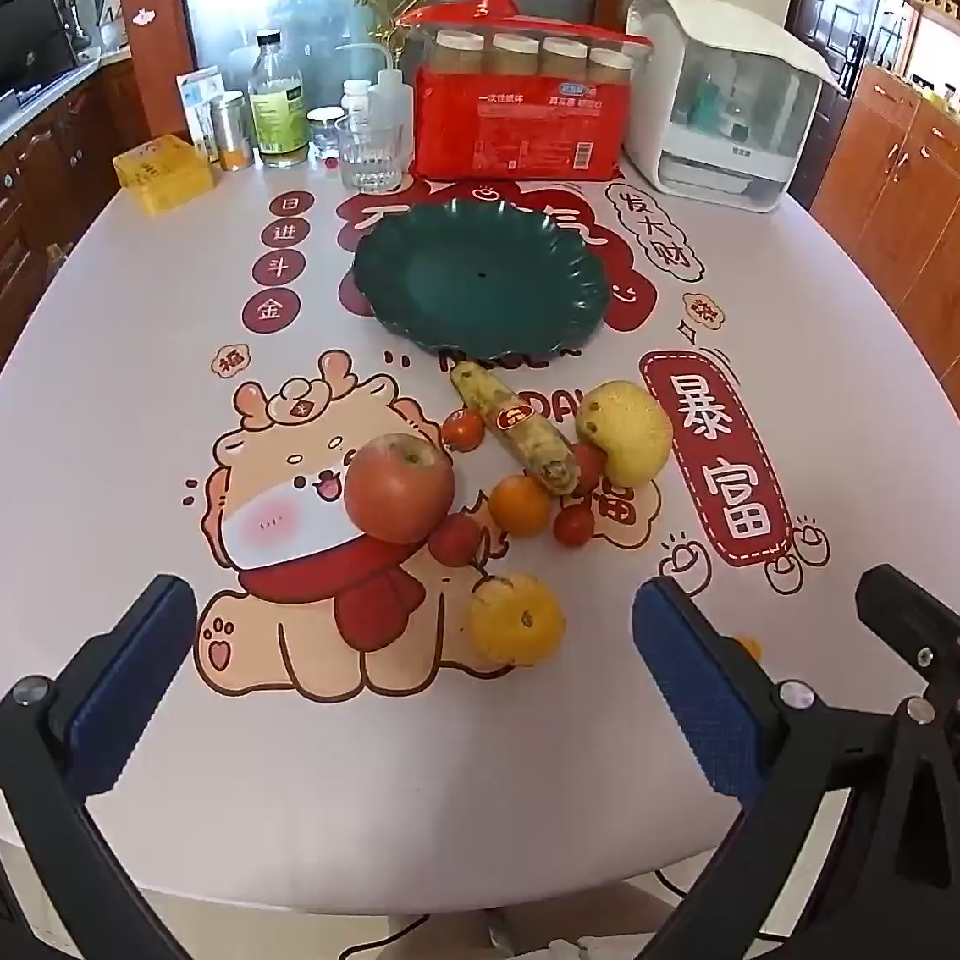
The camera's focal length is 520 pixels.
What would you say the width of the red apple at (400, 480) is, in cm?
6.4 cm.
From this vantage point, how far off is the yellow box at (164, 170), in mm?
568 mm.
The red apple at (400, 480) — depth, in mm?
299 mm.
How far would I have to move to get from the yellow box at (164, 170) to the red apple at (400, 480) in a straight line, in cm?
55.7 cm.
